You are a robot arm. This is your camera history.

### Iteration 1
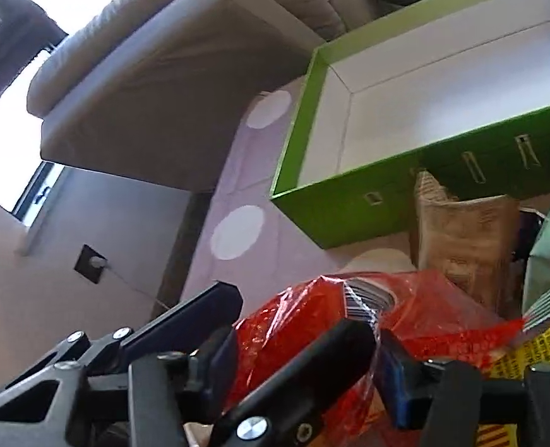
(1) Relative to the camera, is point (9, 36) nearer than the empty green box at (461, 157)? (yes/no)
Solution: no
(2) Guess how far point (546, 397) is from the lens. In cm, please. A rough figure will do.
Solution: That's 7 cm.
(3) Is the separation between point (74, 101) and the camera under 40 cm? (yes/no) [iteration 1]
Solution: no

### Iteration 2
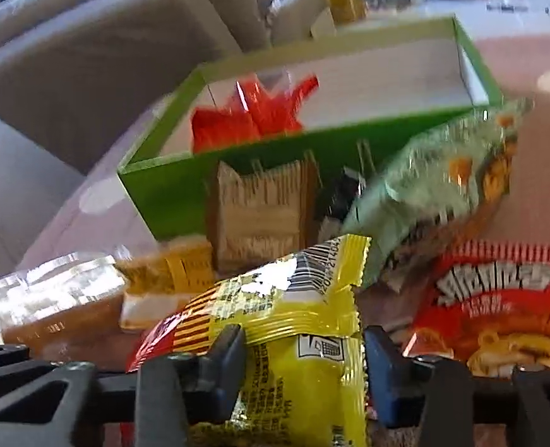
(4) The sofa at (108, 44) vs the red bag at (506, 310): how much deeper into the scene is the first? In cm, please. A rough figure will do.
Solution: The sofa at (108, 44) is 49 cm farther back.
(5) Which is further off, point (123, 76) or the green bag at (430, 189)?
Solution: I think point (123, 76).
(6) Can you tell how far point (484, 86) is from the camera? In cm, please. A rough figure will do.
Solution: 28 cm or so.

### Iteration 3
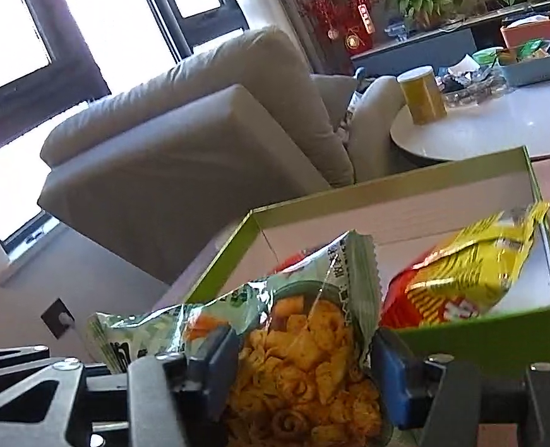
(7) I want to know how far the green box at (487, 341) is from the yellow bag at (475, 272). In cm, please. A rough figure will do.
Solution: 4 cm or so.

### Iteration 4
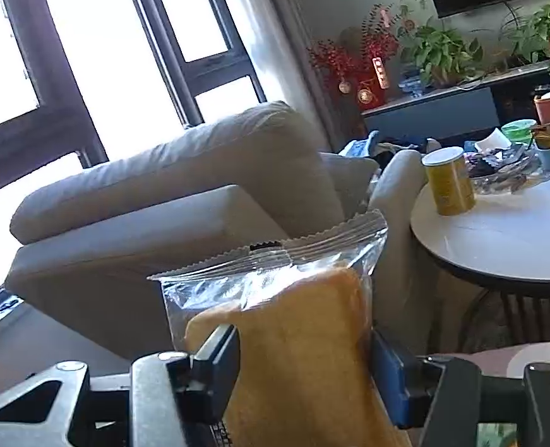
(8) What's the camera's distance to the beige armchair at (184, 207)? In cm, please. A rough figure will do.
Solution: The camera is 55 cm from the beige armchair at (184, 207).
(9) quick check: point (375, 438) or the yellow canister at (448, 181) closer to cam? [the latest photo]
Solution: Point (375, 438) is nearer the lens.

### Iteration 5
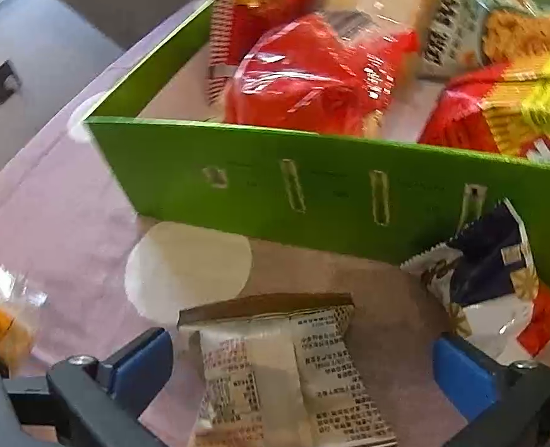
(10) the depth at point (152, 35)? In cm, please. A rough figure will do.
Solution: Somewhere near 44 cm.
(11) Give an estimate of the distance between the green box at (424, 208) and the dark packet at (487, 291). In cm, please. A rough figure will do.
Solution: 4 cm
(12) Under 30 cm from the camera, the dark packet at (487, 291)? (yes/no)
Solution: yes

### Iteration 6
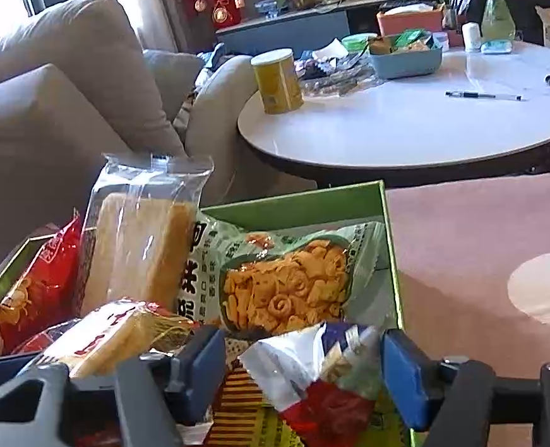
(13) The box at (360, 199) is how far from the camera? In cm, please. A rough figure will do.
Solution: Roughly 28 cm.
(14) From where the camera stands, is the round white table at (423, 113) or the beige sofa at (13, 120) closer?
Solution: The beige sofa is closer.
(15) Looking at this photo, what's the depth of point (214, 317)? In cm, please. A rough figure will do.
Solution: The camera is 25 cm from point (214, 317).
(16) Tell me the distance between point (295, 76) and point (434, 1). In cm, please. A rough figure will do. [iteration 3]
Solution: Around 177 cm, point to point.
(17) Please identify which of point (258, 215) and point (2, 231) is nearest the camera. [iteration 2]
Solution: Point (258, 215) sits closer.
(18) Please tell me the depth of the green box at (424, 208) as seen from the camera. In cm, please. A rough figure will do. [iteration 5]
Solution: Estimated at 17 cm.
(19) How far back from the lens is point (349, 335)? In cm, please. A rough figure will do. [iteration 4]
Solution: About 12 cm from the camera.
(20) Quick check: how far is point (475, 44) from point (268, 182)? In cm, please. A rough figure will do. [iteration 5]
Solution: They're about 15 cm apart.
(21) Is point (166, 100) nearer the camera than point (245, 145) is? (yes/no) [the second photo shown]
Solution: no
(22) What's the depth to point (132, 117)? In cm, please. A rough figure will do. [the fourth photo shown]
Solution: Its depth is about 170 cm.
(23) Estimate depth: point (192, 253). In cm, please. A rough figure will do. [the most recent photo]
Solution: Estimated at 27 cm.
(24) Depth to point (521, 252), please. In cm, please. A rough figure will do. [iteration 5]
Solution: About 14 cm from the camera.
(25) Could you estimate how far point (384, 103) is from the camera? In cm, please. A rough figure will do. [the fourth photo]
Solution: I'd estimate 231 cm.
